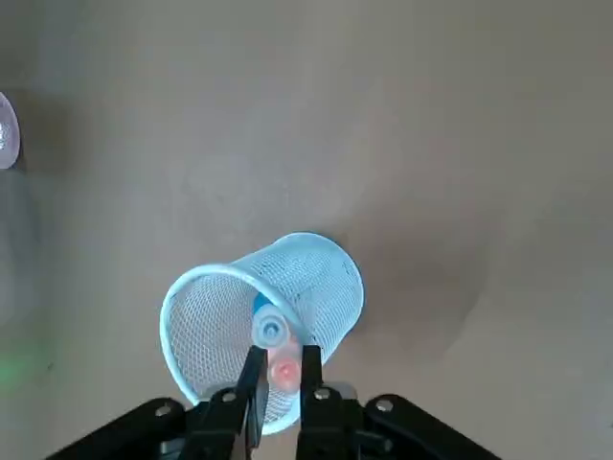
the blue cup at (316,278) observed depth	0.211 metres.
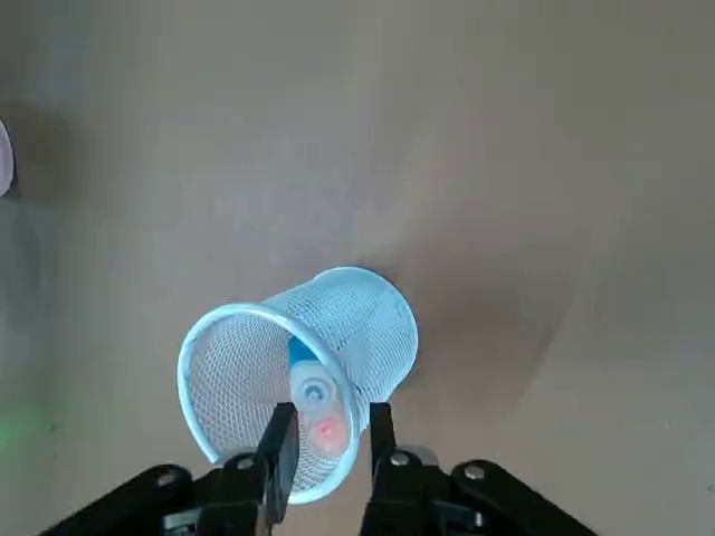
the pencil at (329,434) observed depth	0.171 metres.
